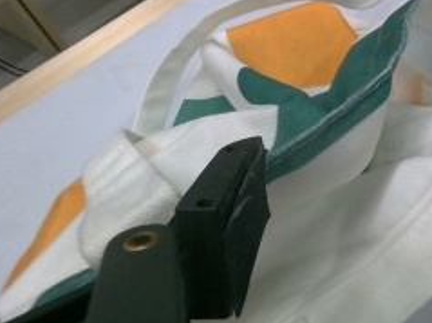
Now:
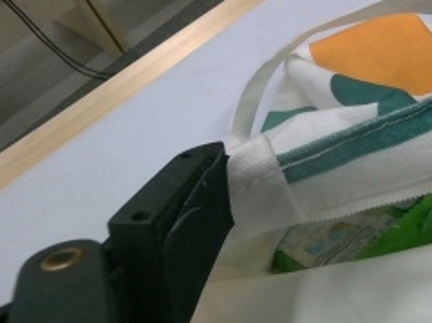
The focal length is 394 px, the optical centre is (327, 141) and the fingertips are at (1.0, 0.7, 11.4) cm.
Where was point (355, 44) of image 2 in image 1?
[273, 31]
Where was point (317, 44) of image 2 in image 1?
[234, 29]
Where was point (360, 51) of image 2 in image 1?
[278, 38]
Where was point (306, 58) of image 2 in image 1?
[223, 44]
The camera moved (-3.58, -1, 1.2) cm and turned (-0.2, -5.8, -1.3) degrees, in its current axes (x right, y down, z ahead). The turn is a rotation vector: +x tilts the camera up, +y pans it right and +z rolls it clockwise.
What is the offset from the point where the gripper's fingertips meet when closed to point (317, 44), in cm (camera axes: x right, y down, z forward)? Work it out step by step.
In image 1: (234, 29)
Lens distortion: small
Without the rotation = (234, 29) rotated by (0.2, 5.8, 1.3) degrees = (278, 28)
Disparity in x = 278 - 317 = -39 px
Pixels from centre = 278 - 327 = -49 px
Depth = (focal length · move right - pixels from centre · move ahead) / disparity = (394 · (-3.58) - (-49) · 1.2) / (-39) = (-1410.52 - (-58.8)) / (-39) = -1351.72 / (-39) = 34.7 cm
Right of the camera = (x - centre x) · depth / focal length = (317 - 327) · 34.7 / 394 = -0.9 cm
Down from the camera = (y - centre y) · depth / focal length = (44 - 141) · 34.7 / 394 = -8.5 cm
Offset = (right, down, depth) - fingertips = (-0.9, -8.5, 34.7) - (1.0, 0.7, 11.4) = (-1.9, -9.2, 23.3) cm
Would the fingertips close on that exact spot? no
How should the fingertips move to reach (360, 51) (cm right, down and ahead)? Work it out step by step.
In image 1: (278, 38)
Lens distortion: small
Without the rotation = (278, 38) rotated by (0.2, 5.8, 1.3) degrees = (320, 37)
Disparity in x = 320 - 360 = -40 px
Pixels from centre = 320 - 327 = -7 px
Depth = (focal length · move right - pixels from centre · move ahead) / disparity = (394 · (-3.58) - (-7) · 1.2) / (-40) = (-1410.52 - (-8.4)) / (-40) = -1402.12 / (-40) = 35.1 cm
Right of the camera = (x - centre x) · depth / focal length = (360 - 327) · 35.1 / 394 = 2.9 cm
Down from the camera = (y - centre y) · depth / focal length = (51 - 141) · 35.1 / 394 = -8.0 cm
Offset = (right, down, depth) - fingertips = (2.9, -8.0, 35.1) - (1.0, 0.7, 11.4) = (1.9, -8.7, 23.7) cm
Would the fingertips close on that exact spot? no
